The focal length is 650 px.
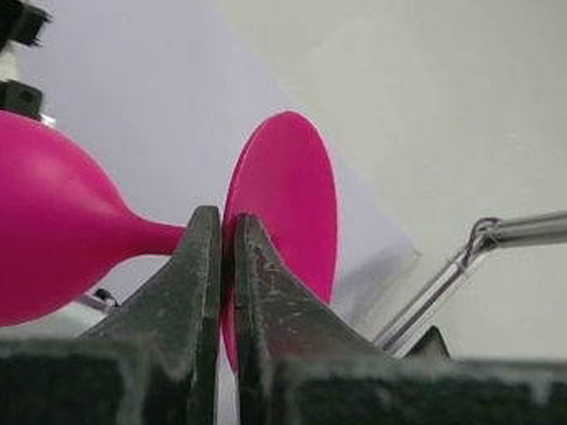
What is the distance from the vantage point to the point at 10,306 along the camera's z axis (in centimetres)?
21.7

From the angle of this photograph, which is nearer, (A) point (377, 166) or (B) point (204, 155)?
(B) point (204, 155)

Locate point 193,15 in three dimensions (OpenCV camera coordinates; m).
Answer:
(-0.150, -0.326, 1.032)

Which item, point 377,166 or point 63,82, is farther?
point 377,166

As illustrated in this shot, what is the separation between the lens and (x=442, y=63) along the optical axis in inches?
46.17

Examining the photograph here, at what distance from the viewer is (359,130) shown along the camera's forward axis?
43.99 inches

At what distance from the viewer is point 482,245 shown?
990 millimetres

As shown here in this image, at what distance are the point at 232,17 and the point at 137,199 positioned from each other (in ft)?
1.153

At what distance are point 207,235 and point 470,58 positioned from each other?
3.810 ft

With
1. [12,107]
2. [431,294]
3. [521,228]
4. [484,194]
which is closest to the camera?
[12,107]

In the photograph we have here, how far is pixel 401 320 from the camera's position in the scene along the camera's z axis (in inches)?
38.33

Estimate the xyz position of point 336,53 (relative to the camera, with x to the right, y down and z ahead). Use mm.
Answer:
(91, -280, 1115)

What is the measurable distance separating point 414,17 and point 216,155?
457 millimetres

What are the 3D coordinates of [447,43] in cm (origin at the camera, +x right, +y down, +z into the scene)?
(30.1, -31.2, 117.8)

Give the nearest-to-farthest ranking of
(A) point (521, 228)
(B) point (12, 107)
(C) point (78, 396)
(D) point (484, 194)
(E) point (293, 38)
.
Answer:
(C) point (78, 396), (B) point (12, 107), (A) point (521, 228), (E) point (293, 38), (D) point (484, 194)

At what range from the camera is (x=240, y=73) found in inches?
41.39

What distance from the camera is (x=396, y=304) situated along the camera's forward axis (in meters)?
1.116

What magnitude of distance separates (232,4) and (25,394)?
3.611 ft

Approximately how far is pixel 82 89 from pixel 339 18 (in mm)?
463

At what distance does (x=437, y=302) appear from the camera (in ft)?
3.218

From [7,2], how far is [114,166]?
0.660 meters

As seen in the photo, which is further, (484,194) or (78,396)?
(484,194)

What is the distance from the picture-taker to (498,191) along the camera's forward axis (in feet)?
3.905
